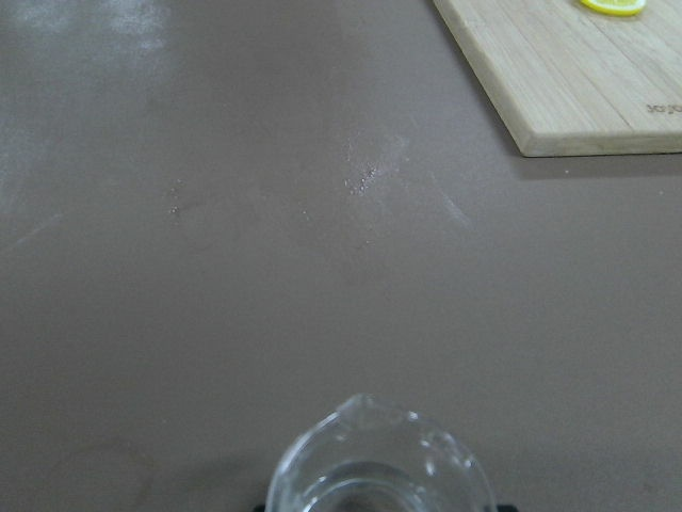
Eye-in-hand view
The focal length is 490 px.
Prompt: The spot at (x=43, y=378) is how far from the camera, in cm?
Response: 18.7 centimeters

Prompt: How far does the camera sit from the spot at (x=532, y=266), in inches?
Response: 9.4 inches

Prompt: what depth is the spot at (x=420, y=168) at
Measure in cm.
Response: 28.5 centimeters

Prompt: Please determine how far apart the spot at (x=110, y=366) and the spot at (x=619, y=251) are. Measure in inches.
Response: 9.5 inches

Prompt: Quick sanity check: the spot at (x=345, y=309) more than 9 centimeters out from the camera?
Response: yes

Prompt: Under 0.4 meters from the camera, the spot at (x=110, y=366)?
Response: yes

